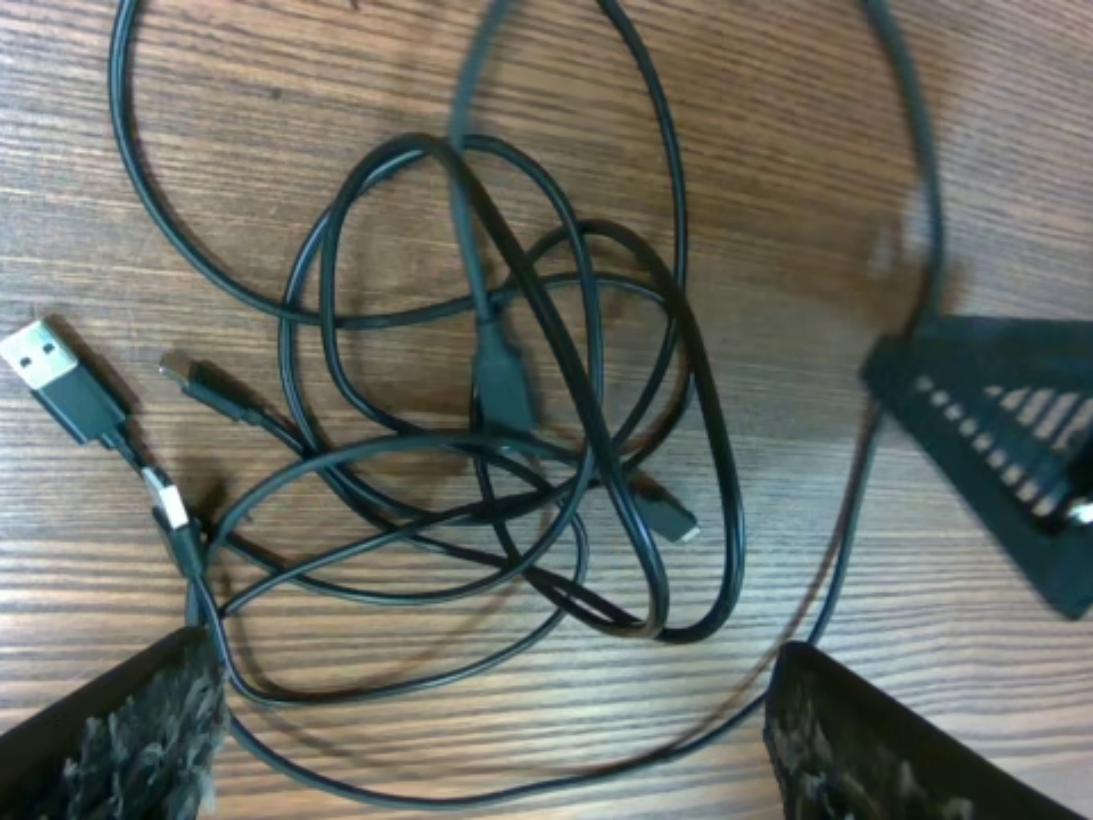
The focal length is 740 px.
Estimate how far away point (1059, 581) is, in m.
0.172
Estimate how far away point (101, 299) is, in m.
0.174
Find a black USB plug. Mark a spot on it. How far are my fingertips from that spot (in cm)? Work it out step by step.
Where the fingertips would meet: at (498, 673), depth ≈ 9.5 cm
Black USB plug: at (85, 406), depth ≈ 17.5 cm
Forward = object depth - fingertip depth = 17.5 - 9.5 = 8.0 cm
Right of the fingertips ≈ -9.9 cm
Down from the fingertips ≈ -3.5 cm
Total distance = sqrt(forward^2 + right^2 + down^2) = sqrt(8.0^2 + (-9.9)^2 + (-3.5)^2) = 13.2 cm
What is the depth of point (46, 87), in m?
0.156
